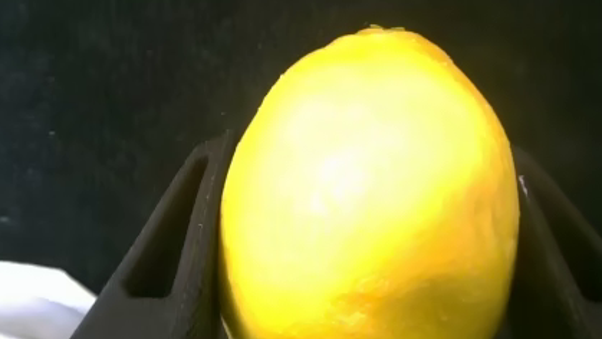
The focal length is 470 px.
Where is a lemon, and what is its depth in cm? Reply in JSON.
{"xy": [371, 213], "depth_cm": 7.5}
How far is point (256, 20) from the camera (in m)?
0.13
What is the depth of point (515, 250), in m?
0.09
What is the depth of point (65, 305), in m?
0.15
